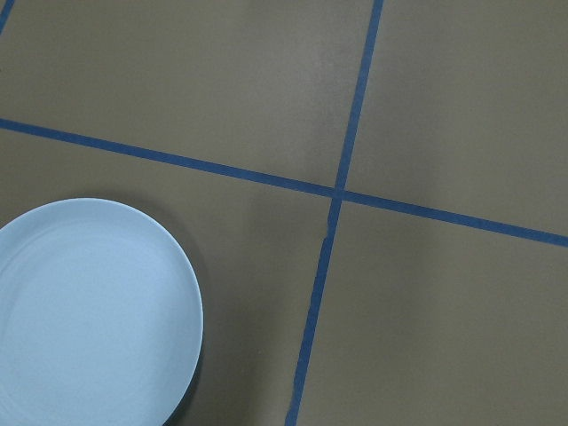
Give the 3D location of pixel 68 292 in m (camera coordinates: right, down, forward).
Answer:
(-0.205, 0.077, 0.389)

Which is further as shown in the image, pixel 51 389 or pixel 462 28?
pixel 462 28

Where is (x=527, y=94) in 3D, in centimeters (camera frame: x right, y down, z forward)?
(25.4, -12.3, 42.8)

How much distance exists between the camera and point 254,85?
0.435 metres

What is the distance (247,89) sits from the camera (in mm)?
434

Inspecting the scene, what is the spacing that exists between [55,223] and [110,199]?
0.178ft

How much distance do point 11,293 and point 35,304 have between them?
0.026m

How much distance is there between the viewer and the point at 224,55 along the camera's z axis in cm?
44.3

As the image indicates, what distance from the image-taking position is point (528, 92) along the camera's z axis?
0.428 m

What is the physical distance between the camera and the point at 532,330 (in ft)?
1.240

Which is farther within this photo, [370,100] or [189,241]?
[370,100]

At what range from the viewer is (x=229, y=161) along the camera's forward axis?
16.43 inches

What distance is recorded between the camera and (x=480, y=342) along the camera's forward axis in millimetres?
376

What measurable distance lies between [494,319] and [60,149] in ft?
1.505

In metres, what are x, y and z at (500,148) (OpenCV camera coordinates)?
(0.218, -0.064, 0.416)

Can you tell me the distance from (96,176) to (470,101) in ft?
1.290

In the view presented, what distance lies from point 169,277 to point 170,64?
0.228 metres

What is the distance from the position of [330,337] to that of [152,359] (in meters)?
0.165

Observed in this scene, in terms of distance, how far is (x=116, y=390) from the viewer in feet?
1.214

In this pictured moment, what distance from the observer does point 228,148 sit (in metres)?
0.420

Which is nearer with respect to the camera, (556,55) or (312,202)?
(312,202)
